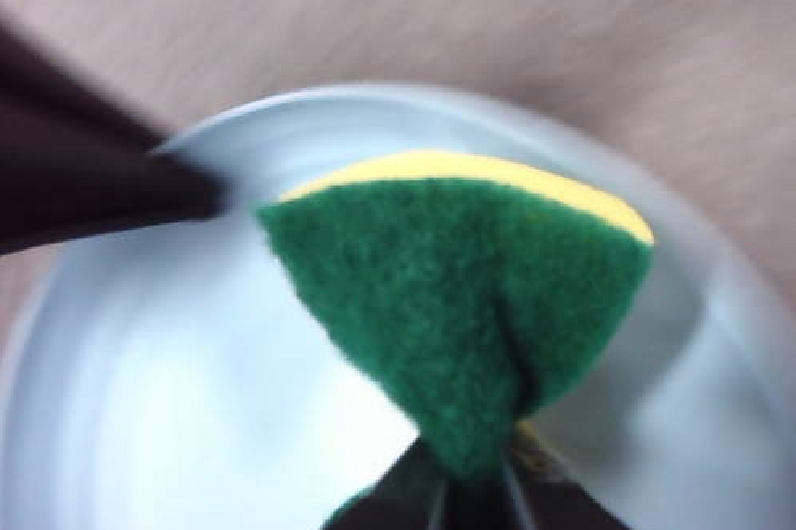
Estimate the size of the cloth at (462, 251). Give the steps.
Physical size ~ 5.4 cm
Opposite edges: (381, 159), (577, 381)
Size in the image = sqrt((577 - 381)**2 + (381 - 159)**2) = 296 px
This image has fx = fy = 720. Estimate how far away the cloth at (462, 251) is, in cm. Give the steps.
Depth = focal length * physical size / size in the image = 720 * 5.4 / 296 = 13.1 cm
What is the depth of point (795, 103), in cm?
33.9
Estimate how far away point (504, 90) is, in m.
0.365
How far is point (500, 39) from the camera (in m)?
0.376
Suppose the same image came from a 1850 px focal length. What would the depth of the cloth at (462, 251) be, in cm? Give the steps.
Depth = focal length * physical size / size in the image = 1850 * 5.4 / 296 = 33.8 cm
